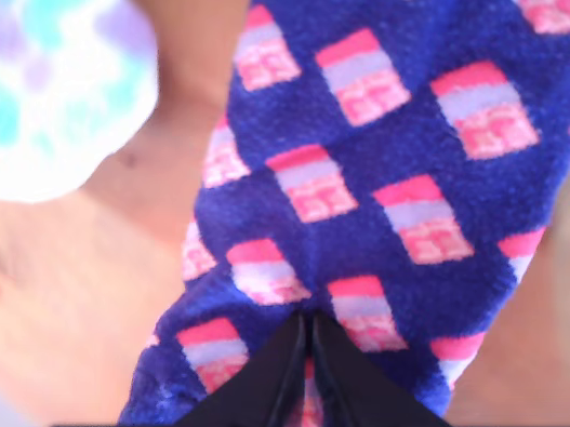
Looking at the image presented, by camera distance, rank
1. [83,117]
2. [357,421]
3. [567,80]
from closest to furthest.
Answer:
[357,421] < [567,80] < [83,117]

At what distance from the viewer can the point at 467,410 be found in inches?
4.68

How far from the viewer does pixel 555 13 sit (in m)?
0.100

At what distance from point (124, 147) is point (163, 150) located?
13 millimetres

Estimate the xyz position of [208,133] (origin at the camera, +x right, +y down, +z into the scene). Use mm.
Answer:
(-21, -22, 139)

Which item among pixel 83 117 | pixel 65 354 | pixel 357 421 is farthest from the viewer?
pixel 65 354

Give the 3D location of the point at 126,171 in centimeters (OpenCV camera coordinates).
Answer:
(-4.8, -1.3, 14.9)

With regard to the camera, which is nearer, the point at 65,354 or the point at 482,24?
the point at 482,24

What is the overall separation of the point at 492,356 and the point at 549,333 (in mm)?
14

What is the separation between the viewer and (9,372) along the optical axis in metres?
0.175

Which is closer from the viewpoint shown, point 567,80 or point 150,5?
point 567,80

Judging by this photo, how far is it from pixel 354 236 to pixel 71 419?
120mm

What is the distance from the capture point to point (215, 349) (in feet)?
0.415

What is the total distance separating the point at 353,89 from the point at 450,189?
32 millimetres

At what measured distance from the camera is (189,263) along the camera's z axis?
0.438 feet

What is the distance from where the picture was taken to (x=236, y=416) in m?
0.080

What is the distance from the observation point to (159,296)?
0.490 feet

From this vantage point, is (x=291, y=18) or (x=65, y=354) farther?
(x=65, y=354)

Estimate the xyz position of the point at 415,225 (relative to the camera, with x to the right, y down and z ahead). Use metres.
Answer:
(0.030, 0.003, 0.113)

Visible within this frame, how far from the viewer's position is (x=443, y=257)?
4.39 inches

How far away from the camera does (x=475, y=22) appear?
0.345 feet

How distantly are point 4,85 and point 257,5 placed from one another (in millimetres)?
64

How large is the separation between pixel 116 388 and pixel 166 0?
0.119 m
